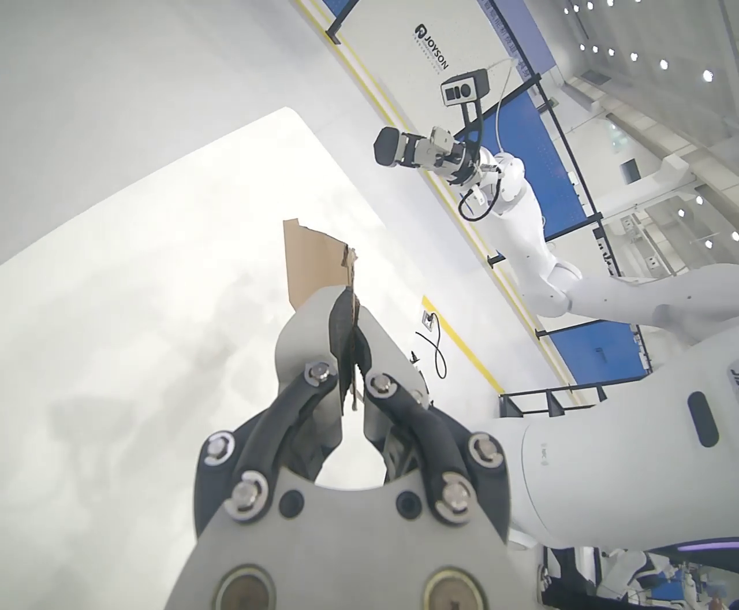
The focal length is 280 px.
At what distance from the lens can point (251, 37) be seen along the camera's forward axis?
64.15 inches

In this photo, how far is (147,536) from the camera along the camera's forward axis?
24.2cm

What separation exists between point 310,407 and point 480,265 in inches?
137.10

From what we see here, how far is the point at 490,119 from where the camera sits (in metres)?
2.446

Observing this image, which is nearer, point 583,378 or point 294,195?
point 294,195

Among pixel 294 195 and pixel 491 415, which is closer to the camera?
pixel 294 195

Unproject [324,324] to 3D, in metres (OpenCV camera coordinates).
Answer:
(-0.011, 0.006, 0.109)

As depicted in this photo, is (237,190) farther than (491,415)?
No

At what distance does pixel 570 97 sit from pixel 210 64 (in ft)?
16.836

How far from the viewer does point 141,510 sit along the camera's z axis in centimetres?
24.7

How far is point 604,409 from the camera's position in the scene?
42.0cm

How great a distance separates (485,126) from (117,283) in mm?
3160

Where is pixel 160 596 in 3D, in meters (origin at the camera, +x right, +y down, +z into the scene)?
(-0.181, 0.270, 0.230)

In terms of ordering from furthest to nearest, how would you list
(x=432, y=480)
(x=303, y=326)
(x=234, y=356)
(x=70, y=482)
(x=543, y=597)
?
(x=543, y=597) > (x=234, y=356) > (x=70, y=482) > (x=303, y=326) > (x=432, y=480)

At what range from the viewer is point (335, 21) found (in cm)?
231.3

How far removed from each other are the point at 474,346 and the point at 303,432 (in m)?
2.579

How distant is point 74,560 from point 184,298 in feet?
0.898

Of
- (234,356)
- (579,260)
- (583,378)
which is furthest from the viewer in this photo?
(583,378)

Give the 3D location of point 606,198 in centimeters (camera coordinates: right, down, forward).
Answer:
(395.1, -173.9, 405.5)

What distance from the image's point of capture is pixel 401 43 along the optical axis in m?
2.295

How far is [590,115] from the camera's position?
3.910m

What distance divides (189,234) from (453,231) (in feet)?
9.677

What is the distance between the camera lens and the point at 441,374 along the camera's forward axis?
1.897 meters
